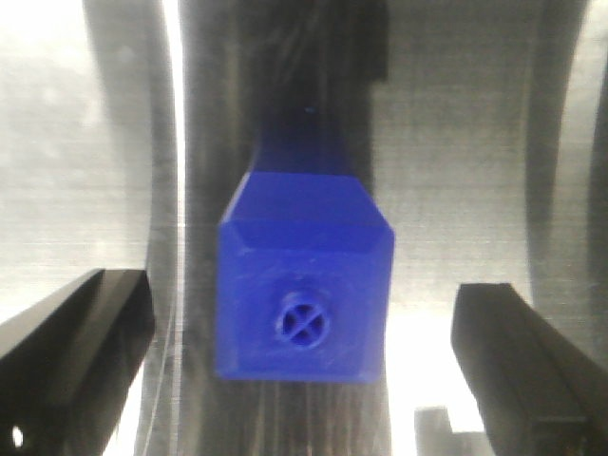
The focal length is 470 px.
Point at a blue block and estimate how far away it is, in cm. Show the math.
Location: (307, 241)
Edge pixels: (219, 272), (389, 278)
Apparent size = √((389 - 219)² + (278 - 272)²) = 170 px
Physical size ≈ 4.2 cm
Distance from the camera = focal length · physical size / apparent size = 470 · 4.2 / 170 = 11.6 cm
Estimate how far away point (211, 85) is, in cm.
17.4
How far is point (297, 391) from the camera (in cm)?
20.6
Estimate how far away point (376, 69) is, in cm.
17.2
